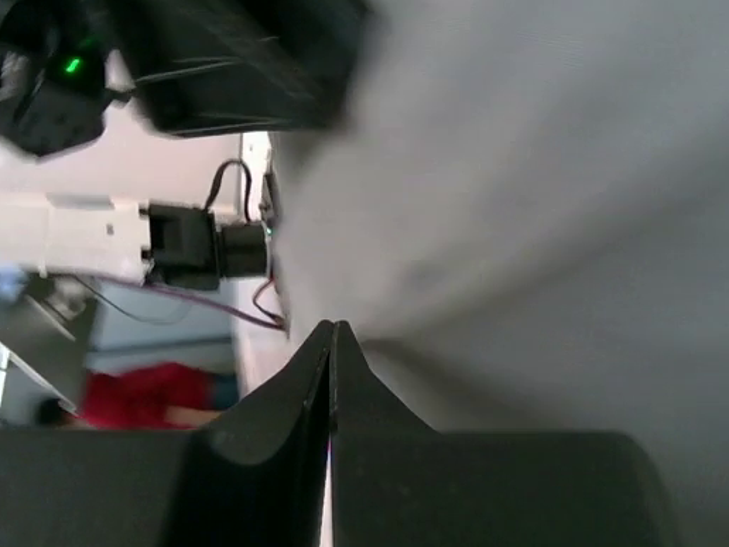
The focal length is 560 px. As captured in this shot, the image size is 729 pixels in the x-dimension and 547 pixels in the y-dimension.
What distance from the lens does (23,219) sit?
48.5 cm

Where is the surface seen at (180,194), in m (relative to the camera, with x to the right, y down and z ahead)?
(-0.304, -0.131, 0.907)

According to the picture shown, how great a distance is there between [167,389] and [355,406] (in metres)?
2.545

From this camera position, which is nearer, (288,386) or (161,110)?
(288,386)

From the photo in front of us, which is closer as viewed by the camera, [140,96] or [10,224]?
[140,96]

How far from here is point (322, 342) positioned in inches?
4.83

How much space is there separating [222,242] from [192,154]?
36.2 cm

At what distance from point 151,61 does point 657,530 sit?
8.73 inches

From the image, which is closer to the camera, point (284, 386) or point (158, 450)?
point (158, 450)

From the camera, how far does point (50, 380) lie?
0.888 meters

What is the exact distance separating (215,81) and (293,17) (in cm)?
4.0

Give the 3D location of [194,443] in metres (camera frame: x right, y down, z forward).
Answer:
(-0.011, 0.011, 0.034)

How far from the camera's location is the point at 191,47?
7.84 inches

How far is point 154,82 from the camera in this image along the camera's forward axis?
0.212 m

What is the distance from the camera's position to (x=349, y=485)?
0.032 meters

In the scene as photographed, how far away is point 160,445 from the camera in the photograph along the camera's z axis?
33mm

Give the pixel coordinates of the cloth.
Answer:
(570, 133)

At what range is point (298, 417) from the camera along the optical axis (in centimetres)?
8.2
